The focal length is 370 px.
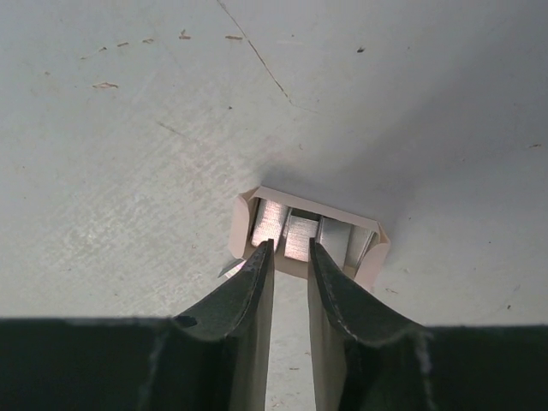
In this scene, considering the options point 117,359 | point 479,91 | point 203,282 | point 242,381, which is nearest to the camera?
point 117,359

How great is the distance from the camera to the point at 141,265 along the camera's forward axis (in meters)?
0.202

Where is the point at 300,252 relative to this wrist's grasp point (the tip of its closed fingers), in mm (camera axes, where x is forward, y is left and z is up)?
(12, -5, -3)

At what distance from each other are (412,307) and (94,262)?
171mm

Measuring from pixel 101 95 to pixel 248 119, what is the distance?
6.5 centimetres

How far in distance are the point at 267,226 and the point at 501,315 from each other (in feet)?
0.376

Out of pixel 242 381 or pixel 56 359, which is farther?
pixel 242 381

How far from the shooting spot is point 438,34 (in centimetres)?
11.8

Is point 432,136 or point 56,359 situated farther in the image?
point 432,136

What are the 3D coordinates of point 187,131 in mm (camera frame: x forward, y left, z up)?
(158, 36, 31)

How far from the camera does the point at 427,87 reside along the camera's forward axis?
12.7 cm

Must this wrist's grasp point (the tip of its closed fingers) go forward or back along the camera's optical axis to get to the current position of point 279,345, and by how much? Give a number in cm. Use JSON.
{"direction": "forward", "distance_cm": 5.8}

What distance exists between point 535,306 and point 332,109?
0.125 meters

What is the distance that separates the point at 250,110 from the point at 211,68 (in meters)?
0.021

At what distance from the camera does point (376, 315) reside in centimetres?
7.5

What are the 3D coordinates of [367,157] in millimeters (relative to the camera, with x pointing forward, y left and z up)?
(144, -37, 19)

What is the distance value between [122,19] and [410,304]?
0.172m

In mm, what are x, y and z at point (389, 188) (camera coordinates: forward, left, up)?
(148, -47, 7)

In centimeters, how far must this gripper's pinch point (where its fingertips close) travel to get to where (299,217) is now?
1.4

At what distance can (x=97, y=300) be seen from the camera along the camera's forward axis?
22.6 cm

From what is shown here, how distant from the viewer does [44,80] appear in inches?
6.40

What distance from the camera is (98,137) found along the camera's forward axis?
0.170 meters

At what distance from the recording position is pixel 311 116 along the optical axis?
14.2cm

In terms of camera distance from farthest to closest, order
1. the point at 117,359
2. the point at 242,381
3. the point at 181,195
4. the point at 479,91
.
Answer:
1. the point at 181,195
2. the point at 479,91
3. the point at 242,381
4. the point at 117,359

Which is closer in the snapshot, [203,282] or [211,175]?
[211,175]

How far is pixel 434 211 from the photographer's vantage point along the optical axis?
0.147 meters

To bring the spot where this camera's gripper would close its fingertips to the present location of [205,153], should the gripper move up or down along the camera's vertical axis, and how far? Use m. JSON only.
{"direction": "up", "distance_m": 0.039}
